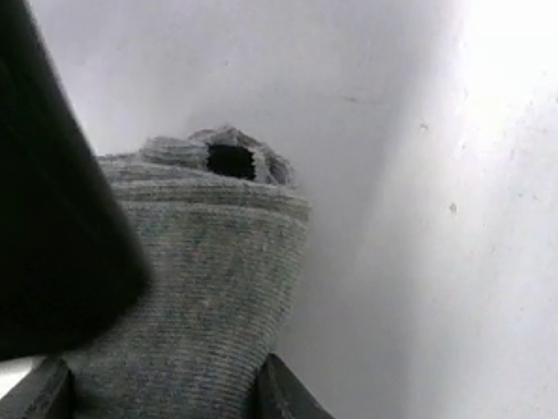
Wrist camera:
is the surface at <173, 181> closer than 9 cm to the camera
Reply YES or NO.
NO.
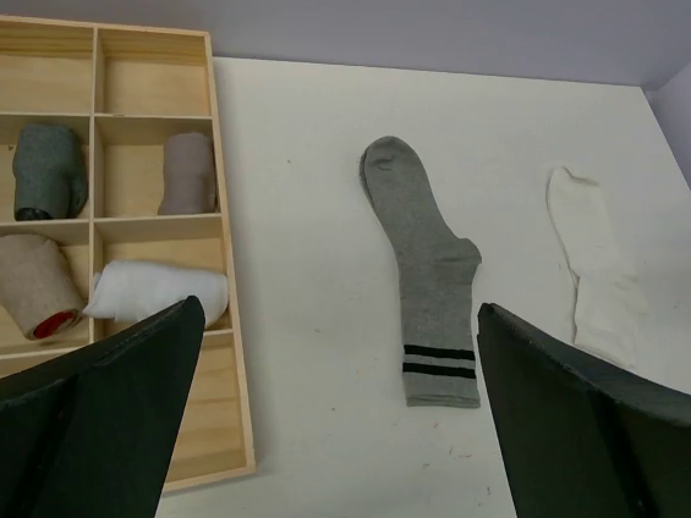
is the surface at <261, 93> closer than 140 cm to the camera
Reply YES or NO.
YES.
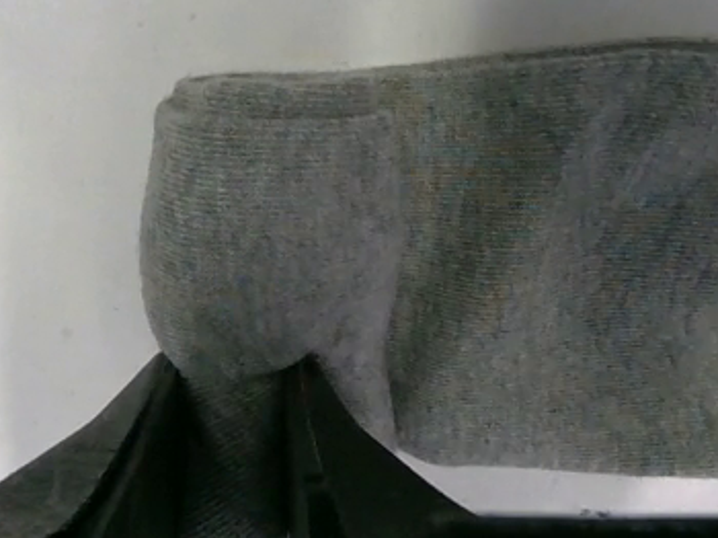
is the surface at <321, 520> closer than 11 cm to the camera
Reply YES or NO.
YES.
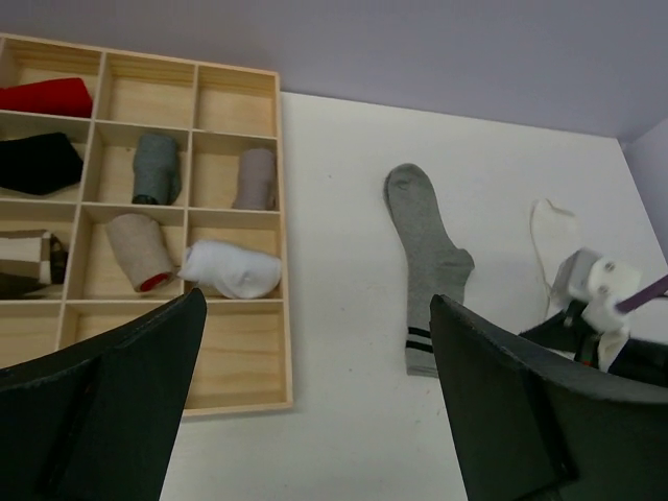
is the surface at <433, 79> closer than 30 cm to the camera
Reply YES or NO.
NO.
